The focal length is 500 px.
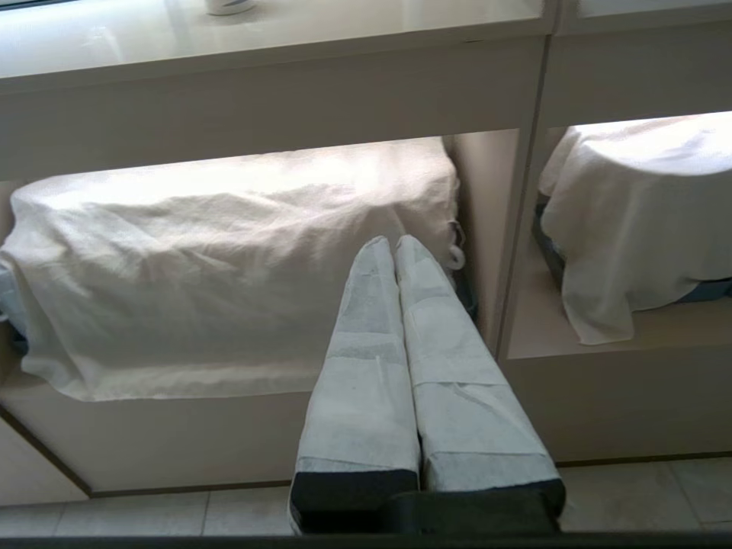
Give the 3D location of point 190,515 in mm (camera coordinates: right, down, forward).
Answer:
(-372, 508, 1029)

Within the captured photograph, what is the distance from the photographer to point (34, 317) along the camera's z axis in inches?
30.83

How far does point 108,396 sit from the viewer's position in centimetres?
78.6

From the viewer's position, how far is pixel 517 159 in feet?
1.768

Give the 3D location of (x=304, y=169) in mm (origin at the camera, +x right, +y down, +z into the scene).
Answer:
(-102, -172, 819)

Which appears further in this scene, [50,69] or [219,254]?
[219,254]

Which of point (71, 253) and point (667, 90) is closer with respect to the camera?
point (667, 90)

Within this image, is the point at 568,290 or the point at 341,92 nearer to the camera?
the point at 341,92

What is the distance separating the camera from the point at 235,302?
0.772 m

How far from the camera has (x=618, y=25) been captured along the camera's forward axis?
0.441 m

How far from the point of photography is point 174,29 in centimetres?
50.7

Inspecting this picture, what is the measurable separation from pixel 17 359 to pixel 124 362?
20.5cm

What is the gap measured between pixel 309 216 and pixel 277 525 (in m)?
0.657

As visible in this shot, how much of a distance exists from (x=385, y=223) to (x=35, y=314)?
58.1cm

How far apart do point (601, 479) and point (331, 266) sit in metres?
0.746

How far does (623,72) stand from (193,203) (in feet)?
2.007

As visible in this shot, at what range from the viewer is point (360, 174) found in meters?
0.788

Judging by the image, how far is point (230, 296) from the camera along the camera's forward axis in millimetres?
770

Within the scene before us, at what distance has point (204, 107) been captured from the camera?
1.558 feet

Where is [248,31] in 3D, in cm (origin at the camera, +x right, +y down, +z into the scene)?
(-11.3, -23.5, 47.8)

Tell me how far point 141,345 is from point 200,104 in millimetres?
485
